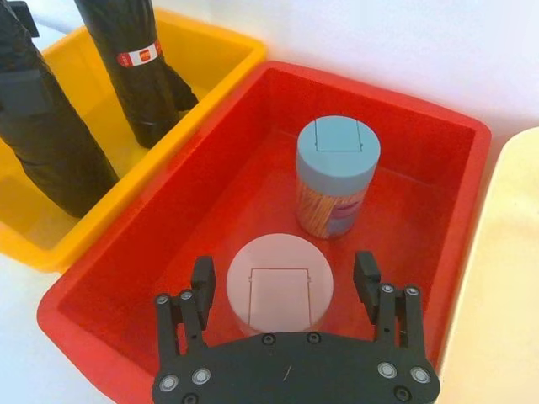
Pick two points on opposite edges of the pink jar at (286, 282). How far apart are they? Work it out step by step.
Physical size ≈ 5.0 cm
Edge pixels: (226, 282), (333, 282)
Size in pixels = 333 - 226 = 107 px
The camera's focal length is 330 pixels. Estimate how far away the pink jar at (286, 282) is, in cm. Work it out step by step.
Depth = focal length × physical size / size in pixels = 330 × 5.0 / 107 = 15.4 cm
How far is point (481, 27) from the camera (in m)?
0.20
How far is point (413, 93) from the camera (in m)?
0.26
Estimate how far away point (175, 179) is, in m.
0.21
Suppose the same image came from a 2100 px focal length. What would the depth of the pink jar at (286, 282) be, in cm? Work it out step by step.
Depth = focal length × physical size / size in pixels = 2100 × 5.0 / 107 = 98.1 cm
